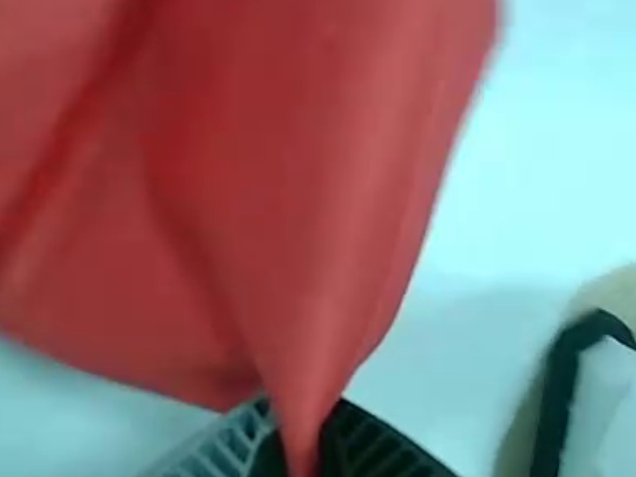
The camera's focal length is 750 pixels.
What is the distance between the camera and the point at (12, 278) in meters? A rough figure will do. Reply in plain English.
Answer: Close to 0.14 m.
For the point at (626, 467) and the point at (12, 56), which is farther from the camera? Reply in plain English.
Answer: That's the point at (626, 467).
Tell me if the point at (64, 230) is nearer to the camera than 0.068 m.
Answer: No.
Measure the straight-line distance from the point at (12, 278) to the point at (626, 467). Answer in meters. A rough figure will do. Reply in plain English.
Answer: Somewhere around 0.14 m.
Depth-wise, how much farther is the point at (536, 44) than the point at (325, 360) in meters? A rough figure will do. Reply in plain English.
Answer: The point at (536, 44) is 0.03 m farther back.
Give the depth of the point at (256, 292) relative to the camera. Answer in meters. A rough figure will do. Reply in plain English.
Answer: About 0.13 m.
